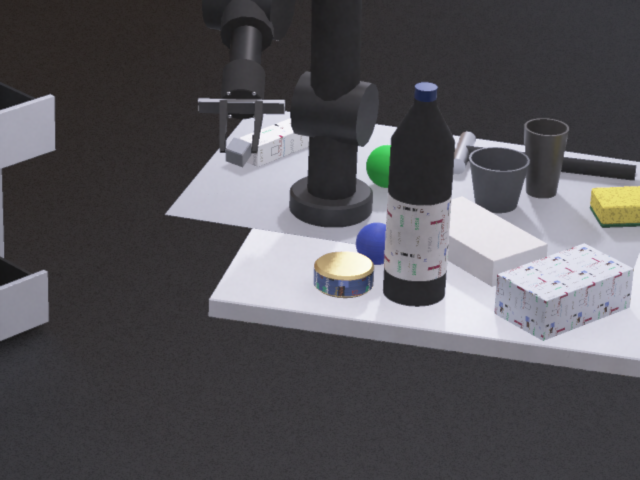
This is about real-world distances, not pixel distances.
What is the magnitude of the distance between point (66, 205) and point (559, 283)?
2.427 m

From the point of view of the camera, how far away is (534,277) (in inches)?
121.85

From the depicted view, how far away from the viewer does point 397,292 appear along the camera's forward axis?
123.51 inches

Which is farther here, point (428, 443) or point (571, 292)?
point (428, 443)

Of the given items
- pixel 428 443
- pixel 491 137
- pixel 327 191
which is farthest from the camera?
pixel 491 137

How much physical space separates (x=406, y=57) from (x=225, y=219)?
9.671 ft

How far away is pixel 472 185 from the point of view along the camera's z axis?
3507 mm

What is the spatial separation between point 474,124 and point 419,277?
276.0 centimetres

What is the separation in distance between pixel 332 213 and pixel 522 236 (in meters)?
0.288

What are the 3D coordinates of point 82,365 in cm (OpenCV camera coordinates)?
(-48.7, 25.7, 464.0)

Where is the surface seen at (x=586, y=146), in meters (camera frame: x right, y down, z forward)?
(0.676, -0.237, 5.741)

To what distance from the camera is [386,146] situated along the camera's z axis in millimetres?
3464

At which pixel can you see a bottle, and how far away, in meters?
[419, 204], 3.069 meters

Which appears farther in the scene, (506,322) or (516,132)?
(516,132)

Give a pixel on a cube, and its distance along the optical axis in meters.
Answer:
[238, 152], 2.982 meters

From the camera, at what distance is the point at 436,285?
3.136m

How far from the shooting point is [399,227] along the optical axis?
10.154ft

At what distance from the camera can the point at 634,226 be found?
3.392 meters

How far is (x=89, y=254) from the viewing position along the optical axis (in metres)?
5.096
